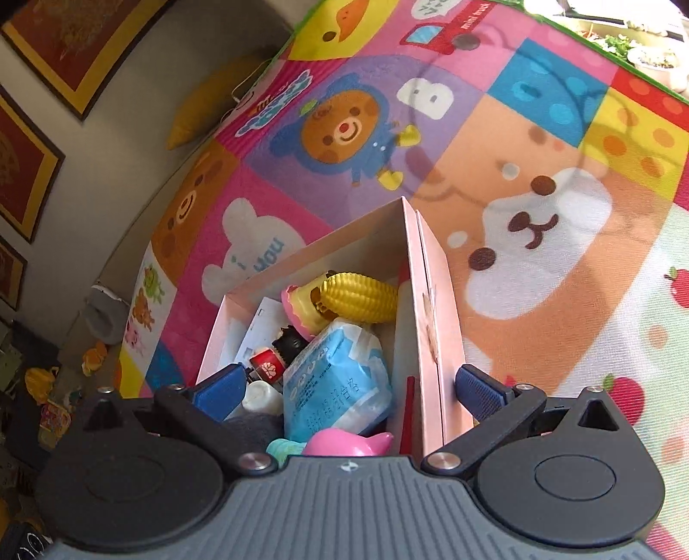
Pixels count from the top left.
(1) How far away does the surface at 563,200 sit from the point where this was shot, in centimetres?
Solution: 20.4 centimetres or so.
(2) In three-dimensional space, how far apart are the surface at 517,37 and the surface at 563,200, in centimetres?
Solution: It's about 19.1 centimetres.
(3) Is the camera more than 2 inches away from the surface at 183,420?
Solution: yes
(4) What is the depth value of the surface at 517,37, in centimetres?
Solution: The camera is 21.9 centimetres from the surface at 517,37.
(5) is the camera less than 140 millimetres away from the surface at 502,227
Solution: no
